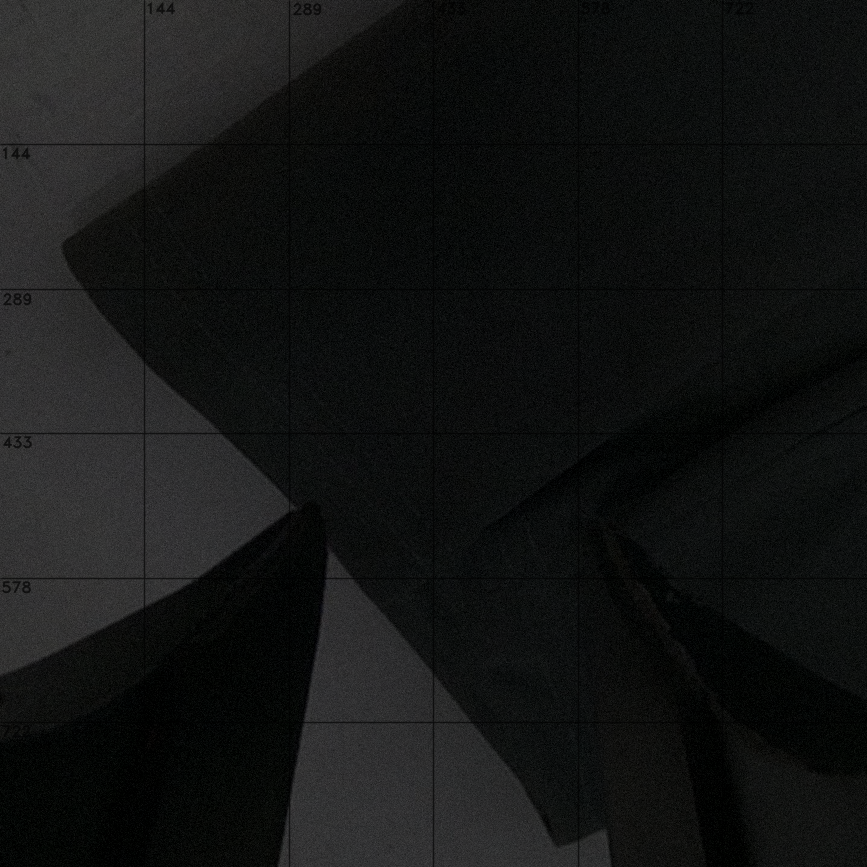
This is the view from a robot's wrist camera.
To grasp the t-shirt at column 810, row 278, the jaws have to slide right.
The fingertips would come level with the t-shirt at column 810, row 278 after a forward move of sixty-nine millimetres.
